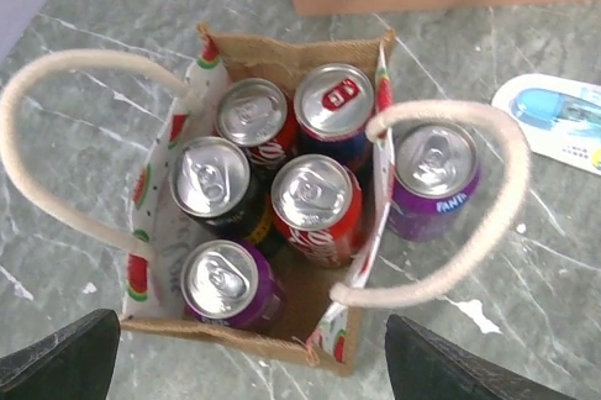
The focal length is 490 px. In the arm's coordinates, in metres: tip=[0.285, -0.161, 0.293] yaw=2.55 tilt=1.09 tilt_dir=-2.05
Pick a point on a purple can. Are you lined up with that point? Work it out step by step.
Purple can: pixel (438, 170)
Spot straight below the gripper: (309, 344)
Gap right in the image ≈ 0.081 m
Gap up in the image ≈ 0.113 m
Image right, in the arm's axes = (cos(yaw), sin(yaw)) = (cos(2.55), sin(2.55)) = (-0.830, 0.558)
Image up, in the arm's axes = (-sin(yaw), cos(yaw)) = (-0.558, -0.830)
Move = gap right * image right + gap up * image up = 0.081 * (-0.830, 0.558) + 0.113 * (-0.558, -0.830) = (-0.130, -0.049) m
New position = tip + move = (0.285, -0.161) + (-0.130, -0.049) = (0.155, -0.210) m
Distance to move = sqrt((-0.130)^2 + (-0.049)^2) = 0.139 m
Lined up (within 0.02 m)? 0.139 >= 0.02, so no
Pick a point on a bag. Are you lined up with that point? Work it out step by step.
Bag: pixel (319, 331)
Spot straight below the gripper: (309, 344)
Gap right in the image ≈ 0.005 m
Gap up in the image ≈ 0.008 m
Image right, in the arm's axes = (cos(yaw), sin(yaw)) = (cos(2.55), sin(2.55)) = (-0.830, 0.558)
Image up, in the arm's axes = (-sin(yaw), cos(yaw)) = (-0.558, -0.830)
Move = gap right * image right + gap up * image up = 0.005 * (-0.830, 0.558) + 0.008 * (-0.558, -0.830) = (-0.009, -0.004) m
New position = tip + move = (0.285, -0.161) + (-0.009, -0.004) = (0.276, -0.165) m
Distance to move = sqrt((-0.009)^2 + (-0.004)^2) = 0.010 m
Lined up (within 0.02 m)? 0.010 < 0.02, so yes
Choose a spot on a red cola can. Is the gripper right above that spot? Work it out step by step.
Red cola can: pixel (315, 193)
Spot straight below the gripper: (309, 344)
Gap right in the image ≈ 0.001 m
Gap up in the image ≈ 0.103 m
Image right, in the arm's axes = (cos(yaw), sin(yaw)) = (cos(2.55), sin(2.55)) = (-0.830, 0.558)
Image up, in the arm's axes = (-sin(yaw), cos(yaw)) = (-0.558, -0.830)
Move = gap right * image right + gap up * image up = 0.001 * (-0.830, 0.558) + 0.103 * (-0.558, -0.830) = (-0.058, -0.085) m
New position = tip + move = (0.285, -0.161) + (-0.058, -0.085) = (0.227, -0.246) m
Distance to move = sqrt((-0.058)^2 + (-0.085)^2) = 0.103 m
Lined up (within 0.02 m)? 0.103 >= 0.02, so no
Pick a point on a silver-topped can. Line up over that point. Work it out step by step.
Silver-topped can: pixel (335, 96)
Spot straight below the gripper: (309, 344)
Gap right in the image ≈ 0.017 m
Gap up in the image ≈ 0.161 m
Image right, in the arm's axes = (cos(yaw), sin(yaw)) = (cos(2.55), sin(2.55)) = (-0.830, 0.558)
Image up, in the arm's axes = (-sin(yaw), cos(yaw)) = (-0.558, -0.830)
Move = gap right * image right + gap up * image up = 0.017 * (-0.830, 0.558) + 0.161 * (-0.558, -0.830) = (-0.104, -0.124) m
New position = tip + move = (0.285, -0.161) + (-0.104, -0.124) = (0.181, -0.285) m
Distance to move = sqrt((-0.104)^2 + (-0.124)^2) = 0.162 m
Already lined up (within 0.02 m)? 0.162 >= 0.02, so no
